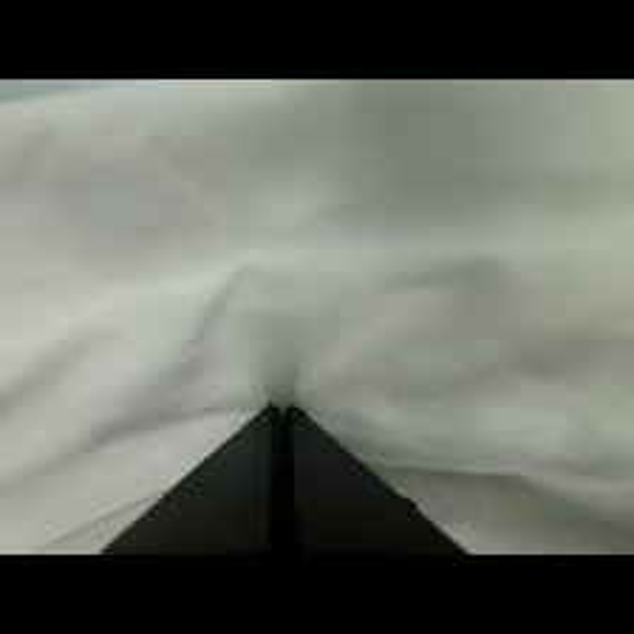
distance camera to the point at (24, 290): 15.2 cm.
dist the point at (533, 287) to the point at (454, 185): 2.7 cm.
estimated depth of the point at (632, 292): 13.8 cm.
